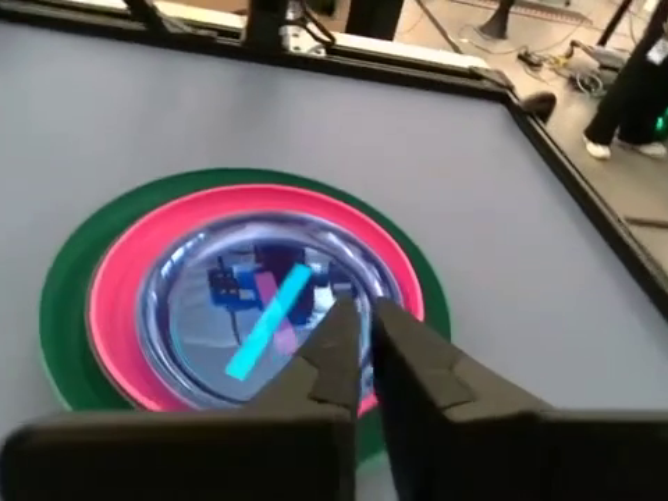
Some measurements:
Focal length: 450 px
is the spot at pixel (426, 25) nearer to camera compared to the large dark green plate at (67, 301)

No

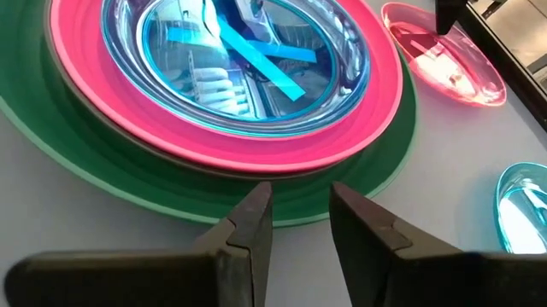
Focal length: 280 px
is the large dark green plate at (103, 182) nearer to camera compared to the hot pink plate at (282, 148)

Yes

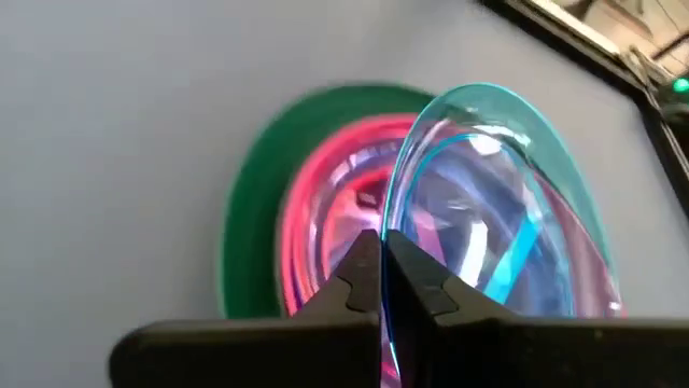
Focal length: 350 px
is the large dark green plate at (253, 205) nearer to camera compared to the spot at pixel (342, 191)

Yes

